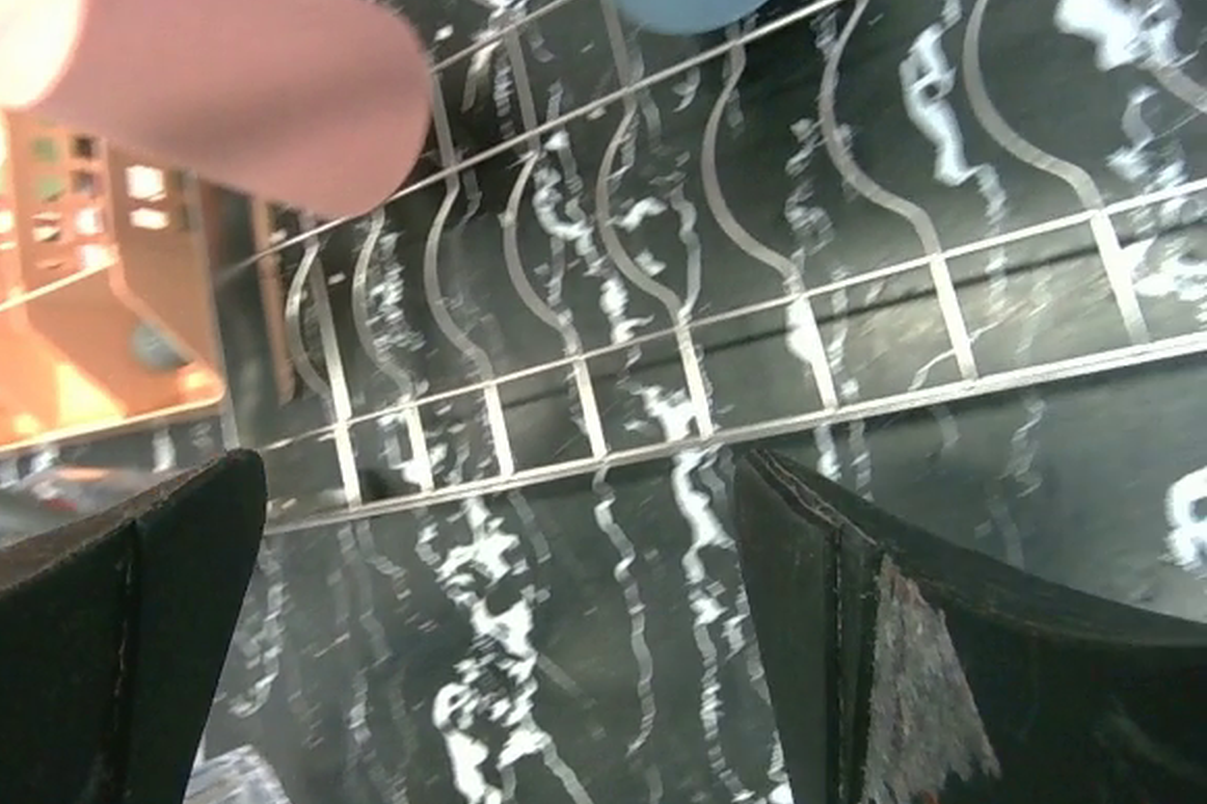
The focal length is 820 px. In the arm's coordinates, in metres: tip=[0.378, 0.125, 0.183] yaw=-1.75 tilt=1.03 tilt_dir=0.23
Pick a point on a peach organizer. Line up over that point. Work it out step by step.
Peach organizer: pixel (36, 318)
Where the gripper would land: (771, 432)
Error right in the picture ≈ -0.333 m
Error up in the picture ≈ 0.049 m
Picture right, in the arm's axes = (cos(yaw), sin(yaw)) = (cos(-1.75), sin(-1.75)) = (-0.178, -0.984)
Picture up, in the arm's axes = (-sin(yaw), cos(yaw)) = (0.984, -0.178)
Move = error right × picture right + error up × picture up = -0.333 × (-0.178, -0.984) + 0.049 × (0.984, -0.178) = (0.107, 0.319) m
Goal = tip + move = (0.378, 0.125) + (0.107, 0.319) = (0.485, 0.444) m
Distance to move = √(0.107² + 0.319²) = 0.336 m
Lined up before the move (within 0.02 m)? 0.336 ≥ 0.02, so no
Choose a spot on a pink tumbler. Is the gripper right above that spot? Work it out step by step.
Pink tumbler: pixel (138, 34)
Where the gripper would land: (771, 432)
Error right in the picture ≈ -0.128 m
Error up in the picture ≈ 0.113 m
Picture right, in the arm's axes = (cos(yaw), sin(yaw)) = (cos(-1.75), sin(-1.75)) = (-0.178, -0.984)
Picture up, in the arm's axes = (-sin(yaw), cos(yaw)) = (0.984, -0.178)
Move = error right × picture right + error up × picture up = -0.128 × (-0.178, -0.984) + 0.113 × (0.984, -0.178) = (0.134, 0.106) m
Goal = tip + move = (0.378, 0.125) + (0.134, 0.106) = (0.512, 0.231) m
Distance to move = √(0.134² + 0.106²) = 0.171 m
Lined up (within 0.02 m)? 0.171 ≥ 0.02, so no
